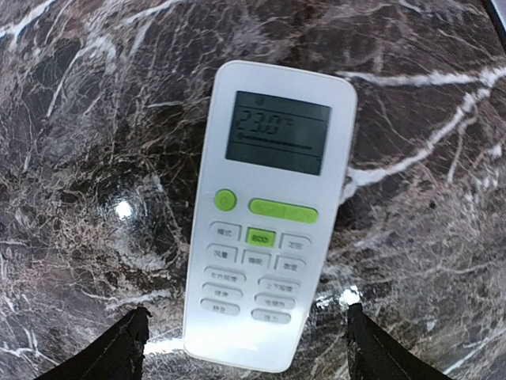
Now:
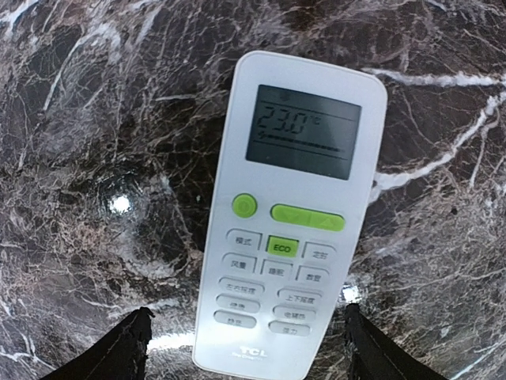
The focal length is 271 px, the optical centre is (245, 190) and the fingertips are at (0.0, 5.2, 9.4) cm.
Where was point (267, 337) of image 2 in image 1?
[250, 324]
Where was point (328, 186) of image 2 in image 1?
[301, 181]
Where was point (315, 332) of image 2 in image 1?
[295, 320]
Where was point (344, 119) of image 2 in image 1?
[315, 119]
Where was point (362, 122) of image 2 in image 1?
[332, 122]
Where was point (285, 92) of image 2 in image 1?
[261, 97]
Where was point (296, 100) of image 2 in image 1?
[270, 103]
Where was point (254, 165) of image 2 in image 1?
[233, 163]
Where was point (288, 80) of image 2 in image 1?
[264, 86]
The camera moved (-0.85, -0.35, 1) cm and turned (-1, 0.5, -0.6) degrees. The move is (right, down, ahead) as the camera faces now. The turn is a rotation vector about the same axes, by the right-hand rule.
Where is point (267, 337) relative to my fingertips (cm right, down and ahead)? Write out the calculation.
Same point in image 1: (250, 324)
Lens distortion: significant, but it mostly cancels in the depth
Corrected for the turn = (250, 324) rotated by (1, -0.5, 0.6) degrees = (246, 318)
Parallax in x = 246 - 267 = -21 px
Pixels from centre = 246 - 245 = 1 px
Depth = (focal length * move right - pixels from centre * move ahead) / parallax = (271 * (-0.85) - 1 * 1) / (-21) = (-230.35 - 1) / (-21) = -231.35 / (-21) = 11.0 cm
Right of the camera ≈ 1.0 cm
Down from the camera ≈ 6.6 cm
From the fingertips = (right, down, depth) - fingertips = (1.0, 6.6, 11.0) - (0.0, 5.2, 9.4) = (1.0, 1.4, 1.6) cm
Between the fingers? no
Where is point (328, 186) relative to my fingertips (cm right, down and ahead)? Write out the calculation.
Same point in image 1: (301, 181)
Lens distortion: too large to triangulate
Depth by eye ≈ 9.0 cm
Right of the camera = (x - centre x) * depth / focal length = (328 - 245) * 9.0 / 271 = 2.8 cm
Down from the camera = (y - centre y) * depth / focal length = (186 - 190) * 9.0 / 271 = -0.1 cm
From the fingertips = (right, down, depth) - fingertips = (2.8, -0.1, 9.0) - (0.0, 5.2, 9.4) = (2.8, -5.3, -0.4) cm
Between the fingers? no
